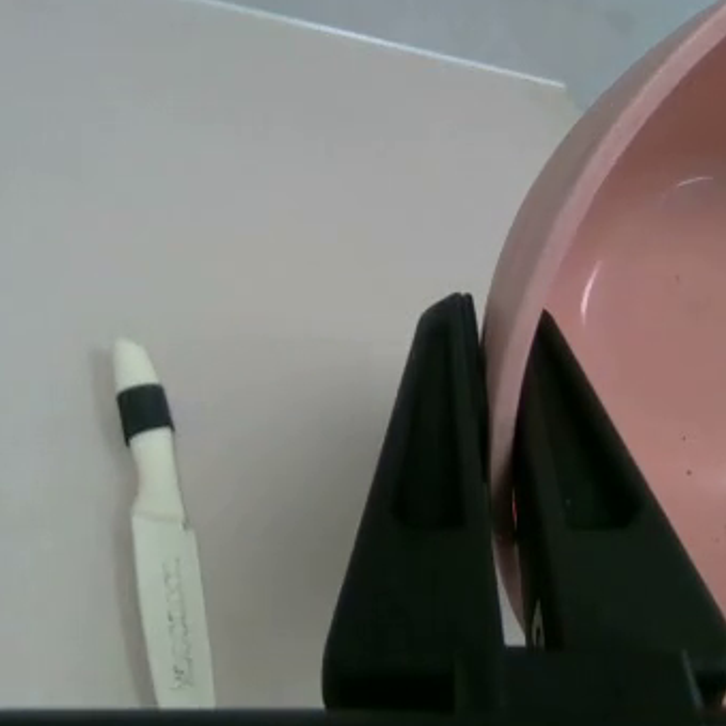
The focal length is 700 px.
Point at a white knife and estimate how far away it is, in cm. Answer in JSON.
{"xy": [163, 534], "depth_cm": 29.9}
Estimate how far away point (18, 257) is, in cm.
35.9
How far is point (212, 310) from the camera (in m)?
0.402
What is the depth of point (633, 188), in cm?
13.9
